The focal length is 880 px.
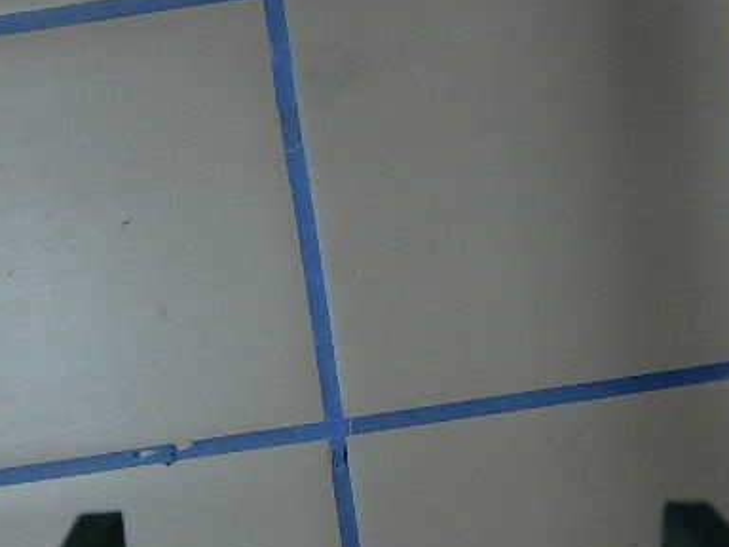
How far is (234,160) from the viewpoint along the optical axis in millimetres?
456

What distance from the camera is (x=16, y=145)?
17.59 inches

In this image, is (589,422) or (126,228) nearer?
(126,228)

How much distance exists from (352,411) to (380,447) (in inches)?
1.05

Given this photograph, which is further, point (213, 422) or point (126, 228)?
point (213, 422)

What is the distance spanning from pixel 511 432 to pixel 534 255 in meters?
0.10

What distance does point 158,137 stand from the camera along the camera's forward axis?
451 mm

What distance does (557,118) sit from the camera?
46.1 centimetres

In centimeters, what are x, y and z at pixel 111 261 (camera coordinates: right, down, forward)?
(-13.5, -0.6, 46.5)

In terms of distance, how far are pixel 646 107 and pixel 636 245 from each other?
74mm

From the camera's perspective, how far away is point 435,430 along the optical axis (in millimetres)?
501

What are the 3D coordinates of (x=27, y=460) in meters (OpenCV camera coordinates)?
(-0.187, 0.104, 0.490)

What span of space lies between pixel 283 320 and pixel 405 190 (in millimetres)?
96

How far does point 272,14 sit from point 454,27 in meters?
0.09

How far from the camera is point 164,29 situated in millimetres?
437

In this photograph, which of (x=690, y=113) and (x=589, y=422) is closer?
(x=690, y=113)

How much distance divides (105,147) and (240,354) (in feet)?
0.43

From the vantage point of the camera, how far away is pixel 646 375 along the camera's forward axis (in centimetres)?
49.9

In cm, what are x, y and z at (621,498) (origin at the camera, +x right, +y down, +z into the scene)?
(14.5, 12.7, 51.8)

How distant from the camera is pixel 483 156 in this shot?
464 millimetres

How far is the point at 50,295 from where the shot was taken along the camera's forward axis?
468mm
